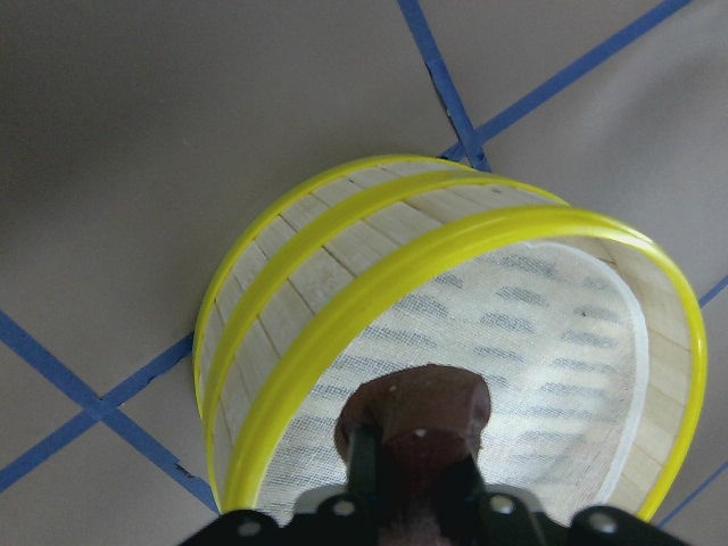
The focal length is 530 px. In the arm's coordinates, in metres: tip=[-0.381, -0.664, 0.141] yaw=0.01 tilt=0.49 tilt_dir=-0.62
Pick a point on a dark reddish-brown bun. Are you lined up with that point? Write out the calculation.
Dark reddish-brown bun: at (419, 412)
Spot straight below the gripper: (342, 372)
Error right in the image ≈ 0.000 m
Error up in the image ≈ 0.024 m (as if seen from straight overhead; perspective puts the point's pixel below the landing spot)
Image right, in the arm's axes = (cos(yaw), sin(yaw)) = (cos(0.01), sin(0.01)) = (1.000, 0.010)
Image up, in the arm's axes = (-sin(yaw), cos(yaw)) = (-0.010, 1.000)
Move = error right · image right + error up · image up = 0.000 · (1.000, 0.010) + 0.024 · (-0.010, 1.000) = (0.000, 0.024) m
New position = tip + move = (-0.381, -0.664) + (0.000, 0.024) = (-0.381, -0.640) m
Length of the move = √(0.000² + 0.024²) = 0.024 m
Lined up (within 0.02 m)? 0.024 ≥ 0.02, so no
